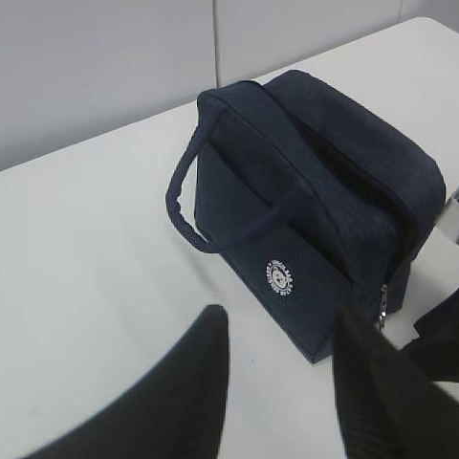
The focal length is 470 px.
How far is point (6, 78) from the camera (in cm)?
53.2
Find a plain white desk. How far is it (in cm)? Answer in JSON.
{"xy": [81, 248], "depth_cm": 51.4}
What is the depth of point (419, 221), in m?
0.353
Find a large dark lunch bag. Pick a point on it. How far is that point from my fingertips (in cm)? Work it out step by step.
Where the fingertips would meet: at (283, 352), depth ≈ 12.0 cm
Large dark lunch bag: at (320, 206), depth ≈ 33.2 cm
Ahead = object depth - fingertip depth = 33.2 - 12.0 = 21.2 cm
Right of the fingertips ≈ 3.1 cm
Down from the fingertips ≈ -4.1 cm
Total distance = √(ahead² + right² + down²) = √(21.2² + 3.1² + (-4.1)²) = 21.8 cm
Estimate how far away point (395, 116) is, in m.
0.698
